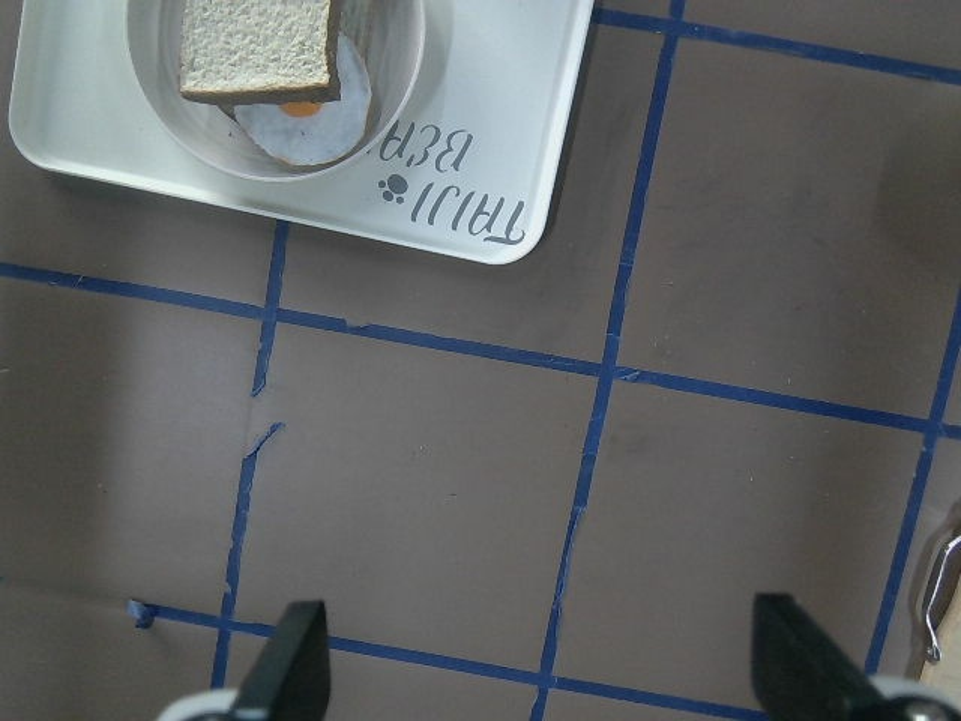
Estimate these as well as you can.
<question>In which direction and by how much should the end effector translate sideways to align with the bread seen at <248, 51> (inches)?</question>
<answer>left 6.0</answer>
<question>Based on the wrist camera, what up or down move of the end effector aligns it with the bread seen at <248, 51> (inches)?</question>
<answer>up 8.6</answer>
<question>Report the distance the bread seen at <248, 51> lies ahead of the fingertips along the gripper's heading. (Unit: inches)</question>
<answer>10.7</answer>
